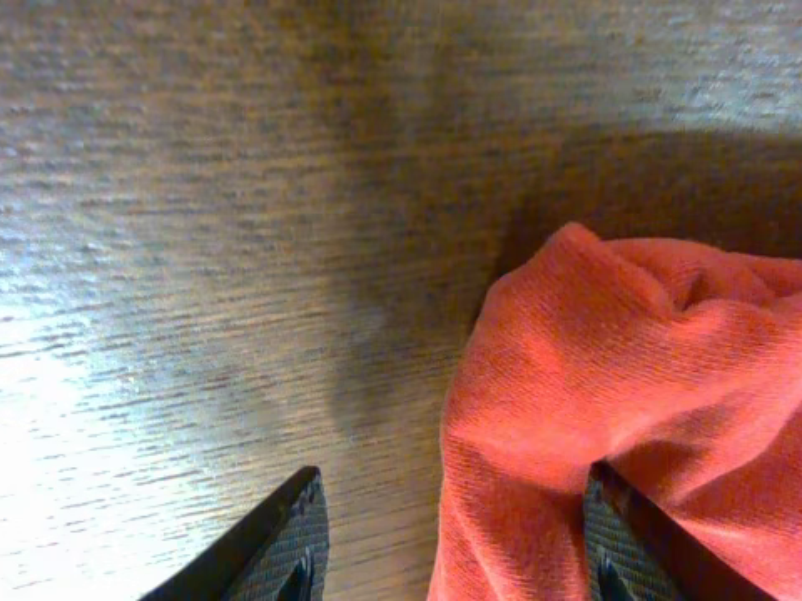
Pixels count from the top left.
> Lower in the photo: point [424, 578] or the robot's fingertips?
Point [424, 578]
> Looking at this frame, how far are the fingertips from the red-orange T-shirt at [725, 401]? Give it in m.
Approx. 0.050 m
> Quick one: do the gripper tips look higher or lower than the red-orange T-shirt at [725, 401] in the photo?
Lower
